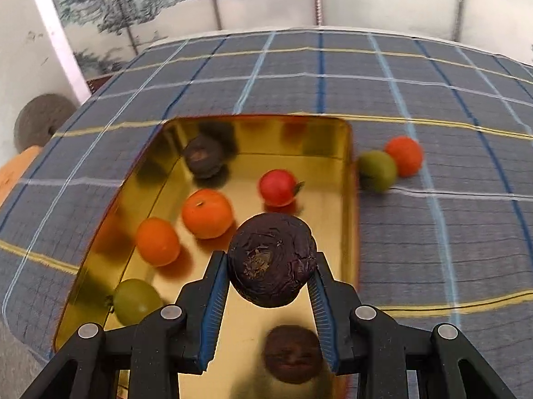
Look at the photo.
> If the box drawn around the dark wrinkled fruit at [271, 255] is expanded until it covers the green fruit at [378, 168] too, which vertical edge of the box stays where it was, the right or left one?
left
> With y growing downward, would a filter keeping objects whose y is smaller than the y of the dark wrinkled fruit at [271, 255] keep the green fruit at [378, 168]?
yes
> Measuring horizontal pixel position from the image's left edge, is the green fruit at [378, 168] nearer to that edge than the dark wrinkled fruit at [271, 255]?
no
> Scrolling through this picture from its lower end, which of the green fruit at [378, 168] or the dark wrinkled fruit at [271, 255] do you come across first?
the dark wrinkled fruit
